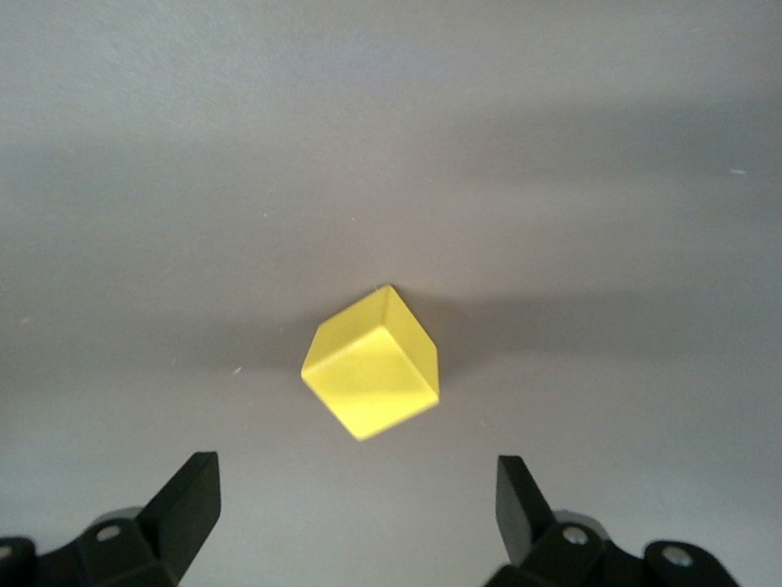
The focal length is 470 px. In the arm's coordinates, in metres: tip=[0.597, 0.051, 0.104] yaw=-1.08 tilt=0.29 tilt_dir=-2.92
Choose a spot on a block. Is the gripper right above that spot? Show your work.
Block: pixel (370, 363)
Going straight down, the gripper lands at: (379, 371)
Offset right in the image ≈ -0.003 m
Offset up in the image ≈ 0.004 m
Image right, in the arm's axes = (cos(yaw), sin(yaw)) = (cos(-1.08), sin(-1.08)) = (0.471, -0.882)
Image up, in the arm's axes = (-sin(yaw), cos(yaw)) = (0.882, 0.471)
Move = offset right × image right + offset up × image up = -0.003 × (0.471, -0.882) + 0.004 × (0.882, 0.471) = (0.002, 0.005) m
Target = tip + move = (0.597, 0.051) + (0.002, 0.005) = (0.599, 0.056) m
Distance to move = √(0.002² + 0.005²) = 0.005 m
Lined up (within 0.02 m)? 0.005 < 0.02, so yes
